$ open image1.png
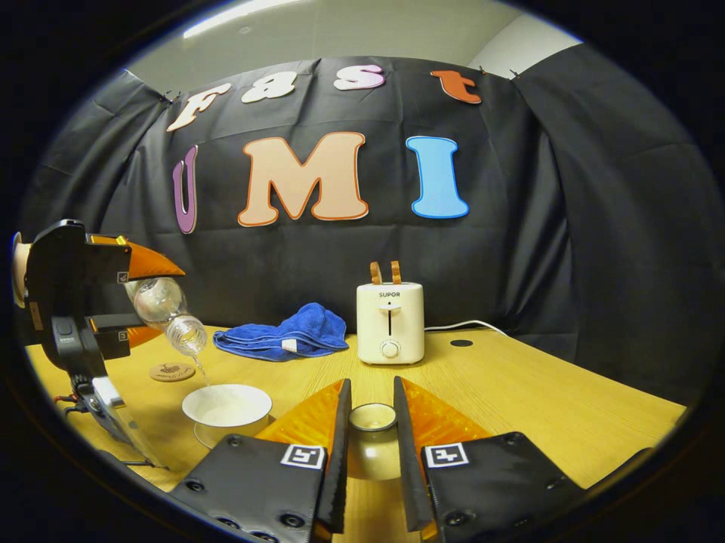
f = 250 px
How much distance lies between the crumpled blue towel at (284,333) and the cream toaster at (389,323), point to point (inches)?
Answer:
10.5
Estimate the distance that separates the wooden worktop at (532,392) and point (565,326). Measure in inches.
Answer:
19.6
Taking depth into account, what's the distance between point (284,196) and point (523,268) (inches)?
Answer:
29.8
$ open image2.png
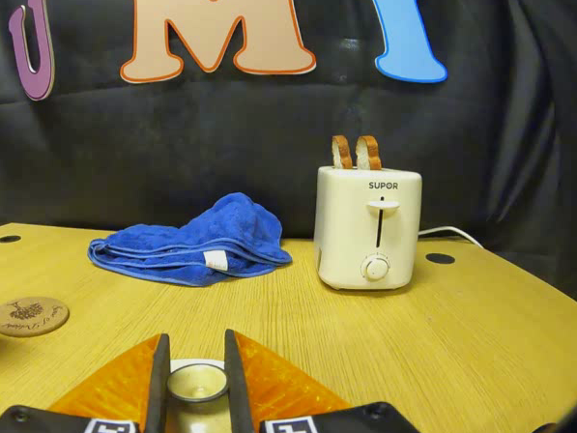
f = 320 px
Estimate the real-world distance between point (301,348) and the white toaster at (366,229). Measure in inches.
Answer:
7.4
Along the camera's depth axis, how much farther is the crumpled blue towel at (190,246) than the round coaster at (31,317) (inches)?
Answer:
9.8
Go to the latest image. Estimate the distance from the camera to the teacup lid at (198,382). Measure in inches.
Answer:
4.2
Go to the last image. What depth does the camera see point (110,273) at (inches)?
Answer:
16.1
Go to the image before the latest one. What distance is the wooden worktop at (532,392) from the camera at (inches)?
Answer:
9.6
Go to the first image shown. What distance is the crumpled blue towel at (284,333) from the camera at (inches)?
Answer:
21.4
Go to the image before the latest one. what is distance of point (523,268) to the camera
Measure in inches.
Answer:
24.1
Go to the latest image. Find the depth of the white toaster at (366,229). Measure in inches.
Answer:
15.5
